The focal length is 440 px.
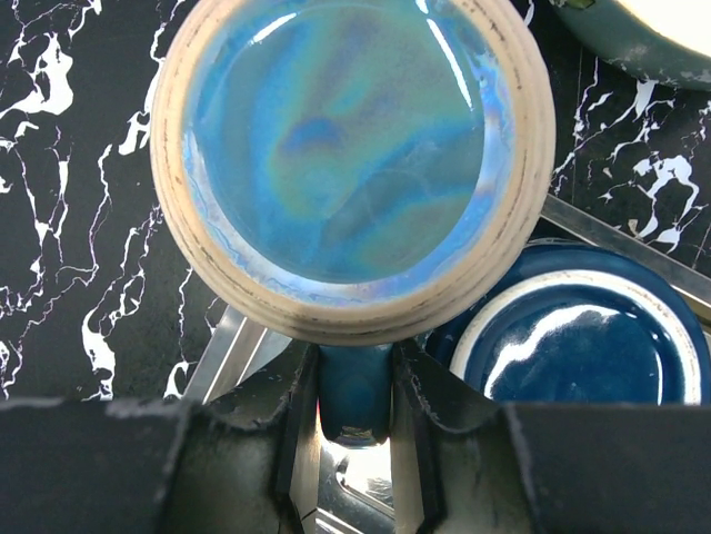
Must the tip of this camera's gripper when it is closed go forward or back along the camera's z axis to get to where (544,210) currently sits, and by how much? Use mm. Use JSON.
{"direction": "forward", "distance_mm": 46}

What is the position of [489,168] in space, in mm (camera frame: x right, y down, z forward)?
(27, -22, 91)

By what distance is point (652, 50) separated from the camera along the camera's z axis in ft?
0.441

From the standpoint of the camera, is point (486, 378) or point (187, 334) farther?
point (187, 334)

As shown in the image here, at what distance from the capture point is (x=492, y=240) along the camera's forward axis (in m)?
0.091

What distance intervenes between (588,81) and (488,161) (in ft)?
0.470

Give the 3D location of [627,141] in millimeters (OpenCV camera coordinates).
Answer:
(121, -59, 195)

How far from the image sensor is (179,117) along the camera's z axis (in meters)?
0.092

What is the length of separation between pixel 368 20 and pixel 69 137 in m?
0.201

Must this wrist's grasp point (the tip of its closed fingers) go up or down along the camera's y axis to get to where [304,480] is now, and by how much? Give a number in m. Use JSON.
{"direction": "down", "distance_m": 0.025}

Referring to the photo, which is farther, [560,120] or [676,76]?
[560,120]

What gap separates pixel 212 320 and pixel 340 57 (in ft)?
0.539

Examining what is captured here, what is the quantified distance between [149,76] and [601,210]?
8.96 inches

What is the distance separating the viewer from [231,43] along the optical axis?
0.091 metres

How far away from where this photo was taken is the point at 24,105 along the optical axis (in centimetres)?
22.2

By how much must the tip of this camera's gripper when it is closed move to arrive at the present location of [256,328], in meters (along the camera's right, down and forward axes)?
(-0.050, 0.009, 0.066)

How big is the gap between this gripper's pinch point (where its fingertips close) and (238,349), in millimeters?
90

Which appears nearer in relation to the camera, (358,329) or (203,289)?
(358,329)

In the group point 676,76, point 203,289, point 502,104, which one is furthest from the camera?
point 203,289

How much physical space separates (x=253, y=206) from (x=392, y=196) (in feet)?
0.098

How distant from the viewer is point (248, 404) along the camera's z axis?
0.077m

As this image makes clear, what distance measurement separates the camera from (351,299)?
93 millimetres

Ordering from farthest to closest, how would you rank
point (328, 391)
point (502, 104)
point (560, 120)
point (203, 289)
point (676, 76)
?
point (203, 289) → point (560, 120) → point (676, 76) → point (328, 391) → point (502, 104)

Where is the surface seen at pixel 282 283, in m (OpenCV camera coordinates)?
(-0.017, 0.002, 0.094)

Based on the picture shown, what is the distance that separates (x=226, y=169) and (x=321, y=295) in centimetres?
3.4

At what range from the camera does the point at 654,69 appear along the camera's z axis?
0.488 ft

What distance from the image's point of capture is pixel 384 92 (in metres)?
0.090
